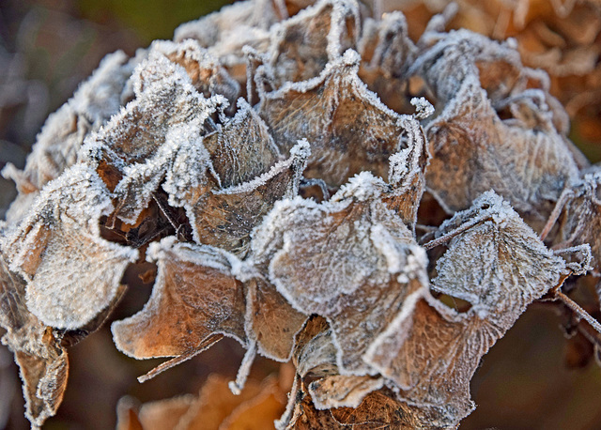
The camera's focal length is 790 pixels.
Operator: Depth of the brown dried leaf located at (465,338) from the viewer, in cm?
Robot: 8.6 centimeters
